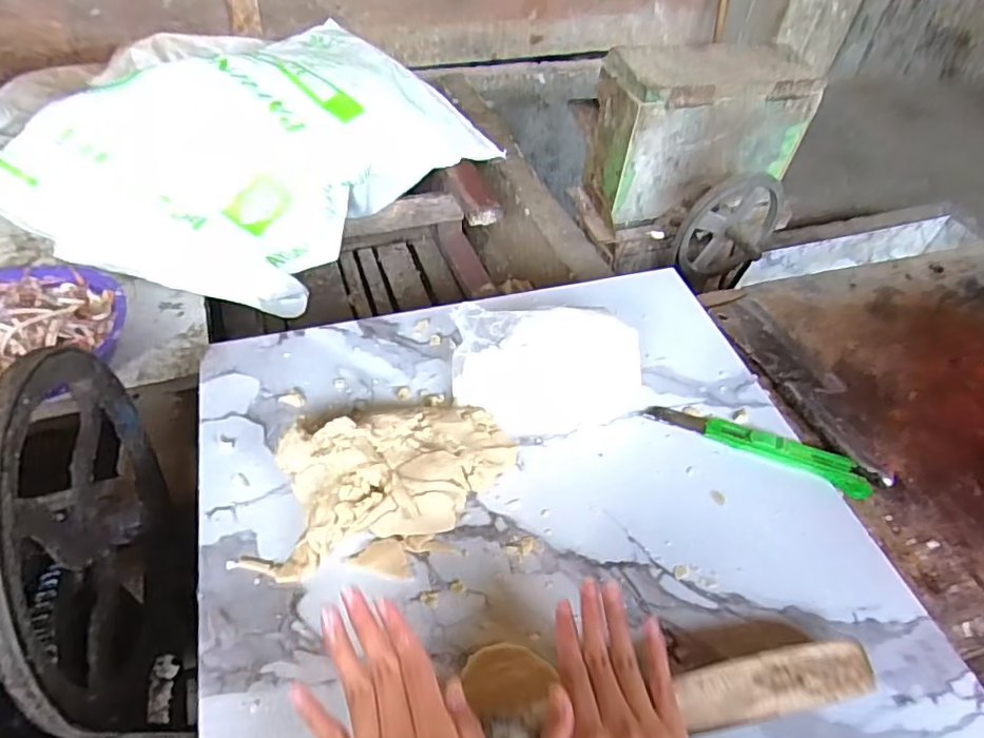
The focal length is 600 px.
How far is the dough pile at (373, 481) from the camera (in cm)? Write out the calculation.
Edge pixels: (228, 565), (517, 445)
True size ≈ 23.4 cm
Size in the image = √((517 − 228)² + (565 − 445)²) = 313 px
Distance = focal length × true size ÷ size in the image = 600 × 23.4 ÷ 313 = 44.9 cm
